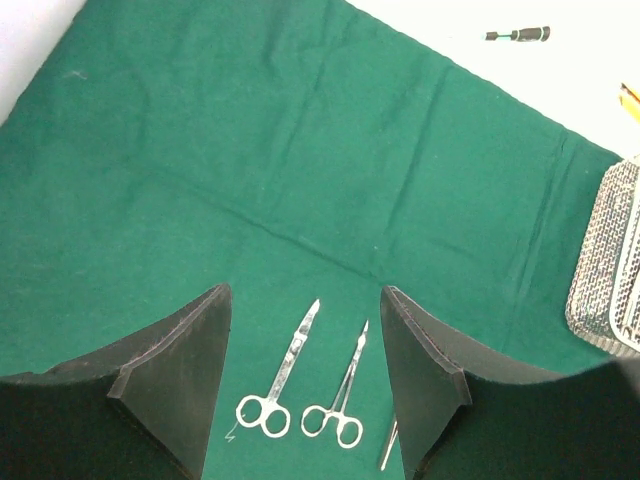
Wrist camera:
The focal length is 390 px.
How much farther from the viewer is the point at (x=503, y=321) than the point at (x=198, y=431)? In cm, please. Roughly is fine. 33
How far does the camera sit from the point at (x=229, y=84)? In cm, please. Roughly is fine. 42
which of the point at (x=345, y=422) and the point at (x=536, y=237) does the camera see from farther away point at (x=536, y=237)
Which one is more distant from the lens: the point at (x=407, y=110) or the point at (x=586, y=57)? point at (x=586, y=57)
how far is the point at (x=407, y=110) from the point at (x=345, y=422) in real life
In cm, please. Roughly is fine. 35
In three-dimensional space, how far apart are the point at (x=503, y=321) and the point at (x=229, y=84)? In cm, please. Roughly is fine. 40
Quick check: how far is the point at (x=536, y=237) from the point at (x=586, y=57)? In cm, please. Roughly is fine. 28
